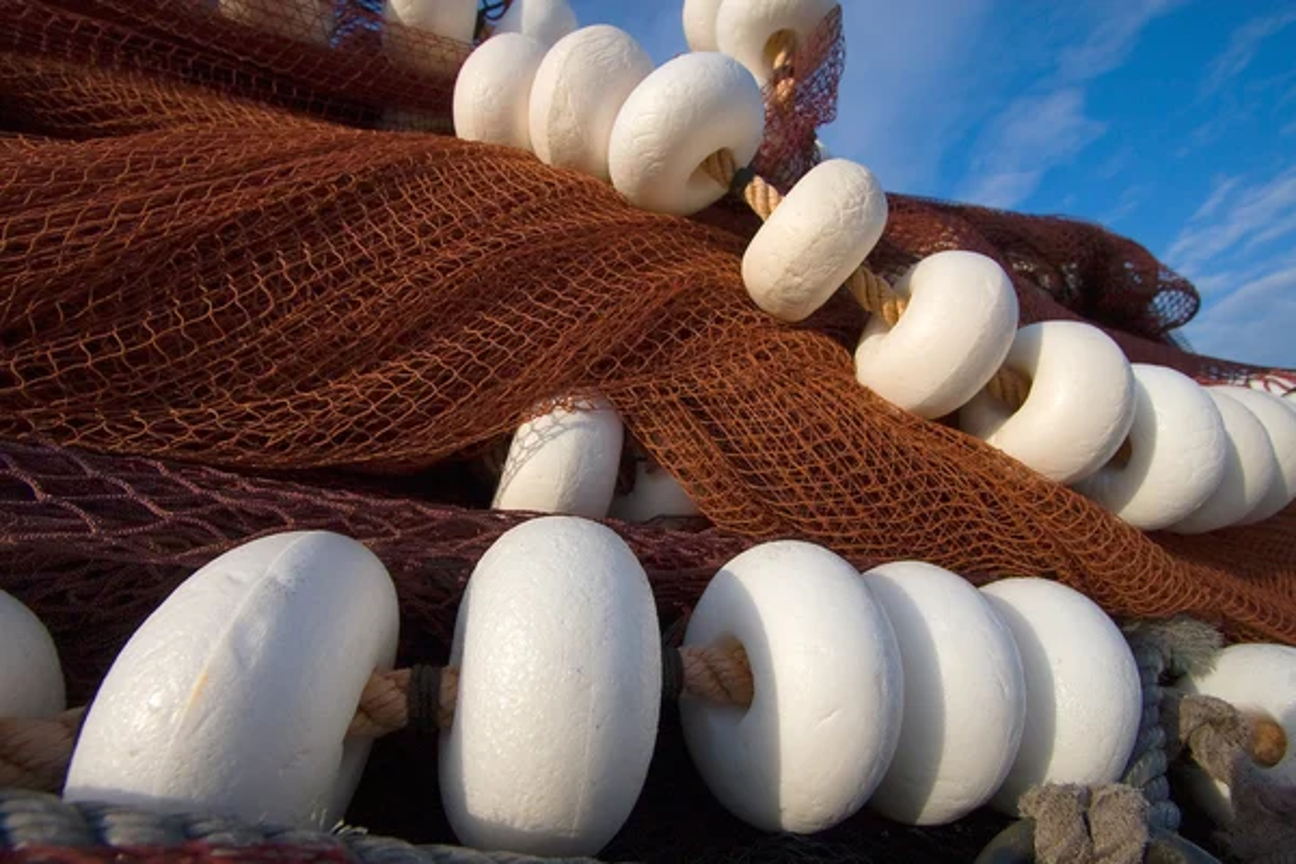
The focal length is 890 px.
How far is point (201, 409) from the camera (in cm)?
73.9
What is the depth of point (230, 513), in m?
0.662
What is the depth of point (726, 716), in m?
0.601
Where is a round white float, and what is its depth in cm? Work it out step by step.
Location: (549, 690)
Opposite edges: (532, 854), (575, 521)
Size in pixels = √((575 − 532)² + (854 − 521)²) = 336 px
True size ≈ 19.5 cm
Depth = focal length × true size ÷ size in pixels = 890 × 19.5 ÷ 336 = 51.7 cm
